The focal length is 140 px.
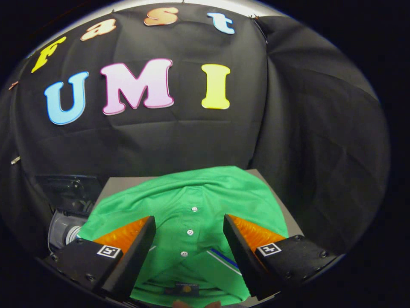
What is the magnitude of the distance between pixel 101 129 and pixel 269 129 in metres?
0.894

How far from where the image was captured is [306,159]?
0.520 meters

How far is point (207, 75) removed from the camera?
60.7cm

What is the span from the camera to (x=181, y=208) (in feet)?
0.693

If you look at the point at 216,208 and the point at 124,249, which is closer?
the point at 124,249

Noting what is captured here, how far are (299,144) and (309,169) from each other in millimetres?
147

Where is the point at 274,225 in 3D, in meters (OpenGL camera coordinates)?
(0.119, -0.130, -0.178)

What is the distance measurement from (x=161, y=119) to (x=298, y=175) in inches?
29.30

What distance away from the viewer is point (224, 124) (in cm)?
76.3

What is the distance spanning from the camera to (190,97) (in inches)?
25.08

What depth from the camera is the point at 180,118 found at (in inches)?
26.38

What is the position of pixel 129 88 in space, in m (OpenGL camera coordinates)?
(-0.340, 0.359, -0.514)

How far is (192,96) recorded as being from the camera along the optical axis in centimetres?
64.0

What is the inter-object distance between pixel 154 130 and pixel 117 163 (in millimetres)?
295

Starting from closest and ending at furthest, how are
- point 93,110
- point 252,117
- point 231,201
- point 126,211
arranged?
point 126,211
point 231,201
point 93,110
point 252,117

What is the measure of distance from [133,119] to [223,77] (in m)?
0.526

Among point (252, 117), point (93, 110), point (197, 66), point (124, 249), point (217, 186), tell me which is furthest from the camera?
point (252, 117)

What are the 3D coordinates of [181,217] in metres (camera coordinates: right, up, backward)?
(-0.034, -0.113, -0.195)

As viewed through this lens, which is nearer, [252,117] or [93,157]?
[93,157]

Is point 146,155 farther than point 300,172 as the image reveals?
Yes

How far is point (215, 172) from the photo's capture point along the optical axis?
1.057 feet

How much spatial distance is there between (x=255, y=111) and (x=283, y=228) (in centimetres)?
77.3

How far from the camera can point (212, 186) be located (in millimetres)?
265
